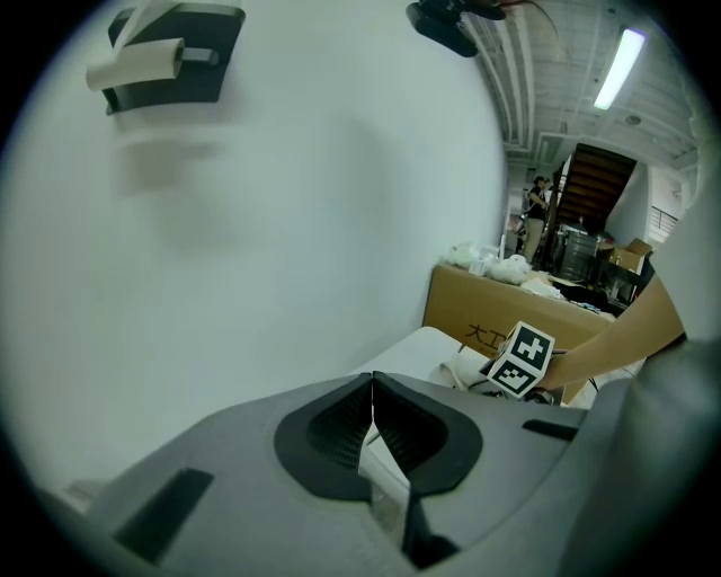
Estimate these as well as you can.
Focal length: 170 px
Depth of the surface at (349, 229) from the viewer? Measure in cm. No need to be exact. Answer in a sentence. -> Seen from the camera, the surface at (349, 229) lies at a depth of 36 cm.
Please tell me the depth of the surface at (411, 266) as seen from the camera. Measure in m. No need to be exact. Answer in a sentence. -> The estimated depth of the surface at (411, 266) from the camera is 0.59 m.
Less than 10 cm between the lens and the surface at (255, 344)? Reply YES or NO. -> NO
